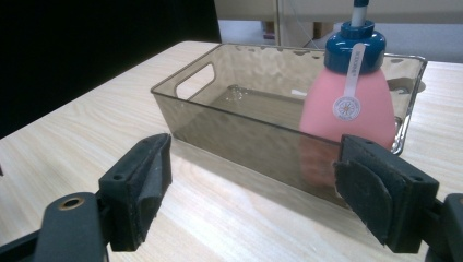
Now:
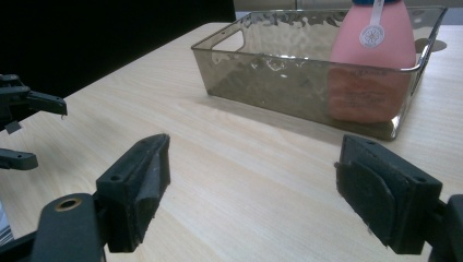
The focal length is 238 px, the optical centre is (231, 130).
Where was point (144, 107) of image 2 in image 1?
[102, 150]
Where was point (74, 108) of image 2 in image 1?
[25, 146]
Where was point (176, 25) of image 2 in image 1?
[155, 35]
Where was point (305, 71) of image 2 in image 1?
[273, 136]
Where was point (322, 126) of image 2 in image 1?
[295, 189]
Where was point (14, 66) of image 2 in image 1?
out of view
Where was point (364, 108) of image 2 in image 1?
hidden
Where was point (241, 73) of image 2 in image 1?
[205, 124]
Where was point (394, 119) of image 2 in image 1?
hidden
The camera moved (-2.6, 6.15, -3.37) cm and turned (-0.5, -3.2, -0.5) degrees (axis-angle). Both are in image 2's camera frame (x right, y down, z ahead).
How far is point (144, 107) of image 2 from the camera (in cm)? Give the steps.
Match in image 1: (102, 150)
Lens distortion: small
With the camera's turn undone = (102, 150) rotated by (0.5, 3.2, 0.5) degrees = (119, 146)
Parallax in y = 146 - 107 = 39 px
Pixels from centre = 146 - 130 = 16 px
Depth = (focal length * move down - pixels from centre * move ahead) / parallax = (238 * 6.15 - 16 * (-3.37)) / 39 = (1463.7 - (-53.92)) / 39 = 1517.62 / 39 = 38.9 cm
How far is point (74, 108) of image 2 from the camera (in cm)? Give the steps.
Match in image 1: (25, 146)
Lens distortion: small
With the camera's turn undone = (25, 146) rotated by (0.5, 3.2, 0.5) degrees = (47, 142)
Parallax in y = 142 - 108 = 34 px
Pixels from centre = 142 - 130 = 12 px
Depth = (focal length * move down - pixels from centre * move ahead) / parallax = (238 * 6.15 - 12 * (-3.37)) / 34 = (1463.7 - (-40.44)) / 34 = 1504.14 / 34 = 44.2 cm
